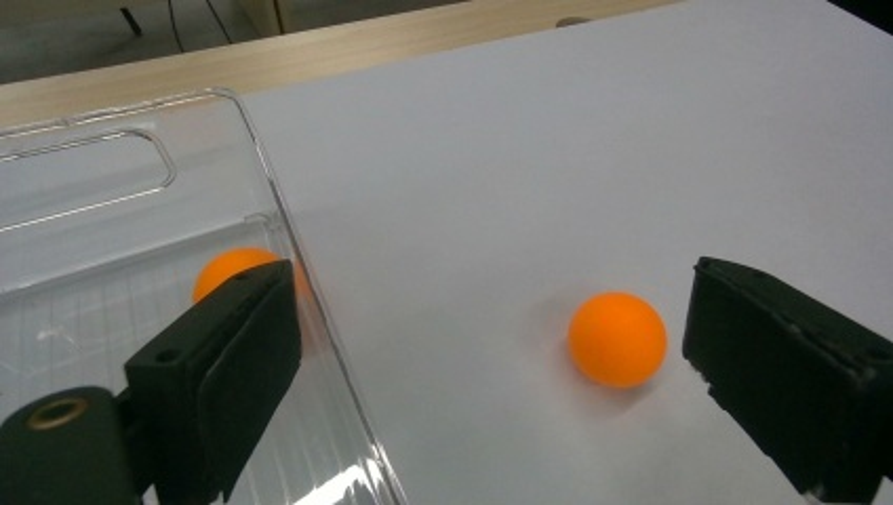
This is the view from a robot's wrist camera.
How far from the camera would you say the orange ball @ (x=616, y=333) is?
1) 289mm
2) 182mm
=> 2
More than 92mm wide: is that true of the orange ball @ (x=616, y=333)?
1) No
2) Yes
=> 1
